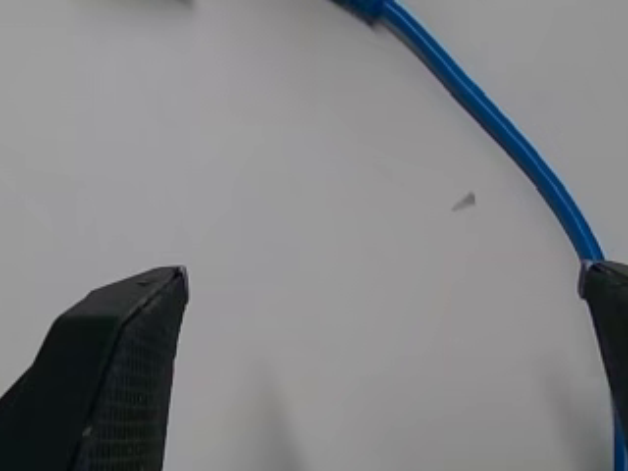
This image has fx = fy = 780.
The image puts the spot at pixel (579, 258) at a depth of 0.178 metres.
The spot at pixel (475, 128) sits 0.199 metres from the camera.
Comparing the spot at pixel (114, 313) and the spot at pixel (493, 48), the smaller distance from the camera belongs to the spot at pixel (114, 313).
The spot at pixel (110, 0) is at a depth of 0.219 metres.
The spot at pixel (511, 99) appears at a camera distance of 0.201 metres.
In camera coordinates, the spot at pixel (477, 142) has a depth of 0.197 metres.
